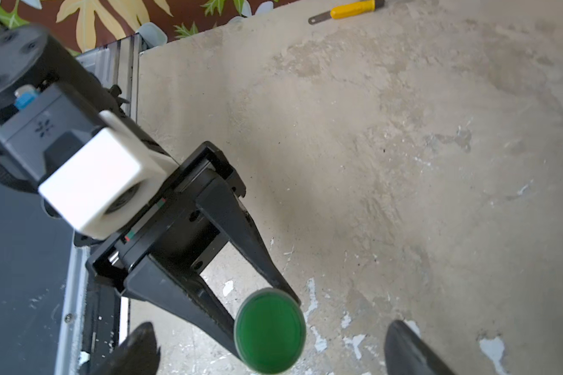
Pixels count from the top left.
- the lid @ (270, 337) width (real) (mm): 33
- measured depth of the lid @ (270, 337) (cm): 12.9
